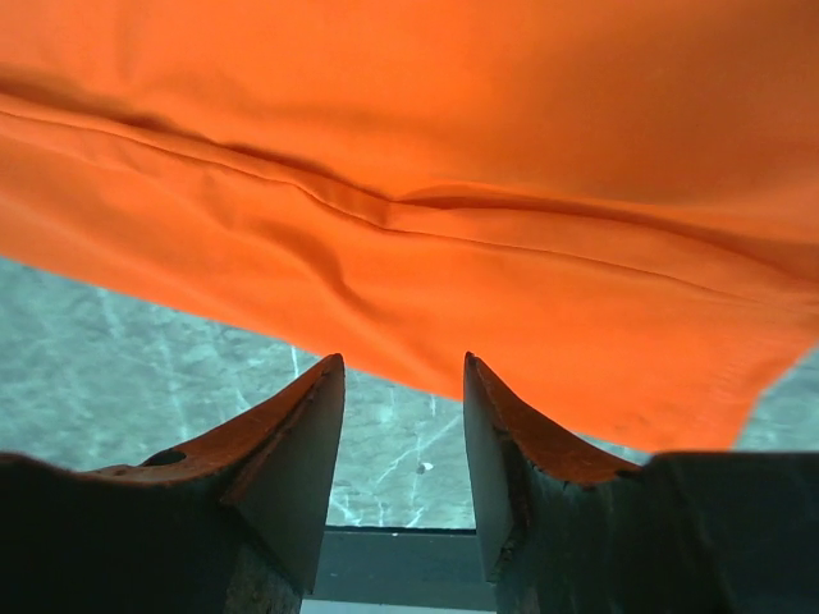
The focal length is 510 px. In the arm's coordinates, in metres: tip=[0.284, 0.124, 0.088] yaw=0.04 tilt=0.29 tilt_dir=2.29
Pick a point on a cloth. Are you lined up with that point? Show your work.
Cloth: pixel (422, 165)
Spot straight below the gripper: (439, 251)
Error right in the image ≈ -0.008 m
Error up in the image ≈ 0.033 m
Image right, in the arm's axes = (cos(yaw), sin(yaw)) = (cos(0.04), sin(0.04)) = (0.999, 0.040)
Image up, in the arm's axes = (-sin(yaw), cos(yaw)) = (-0.040, 0.999)
Move = error right × image right + error up × image up = -0.008 × (0.999, 0.040) + 0.033 × (-0.040, 0.999) = (-0.009, 0.033) m
Target = tip + move = (0.284, 0.124) + (-0.009, 0.033) = (0.275, 0.157) m
Length of the move = √((-0.009)² + 0.033²) = 0.034 m
Lined up (within 0.02 m)? 0.034 ≥ 0.02, so no
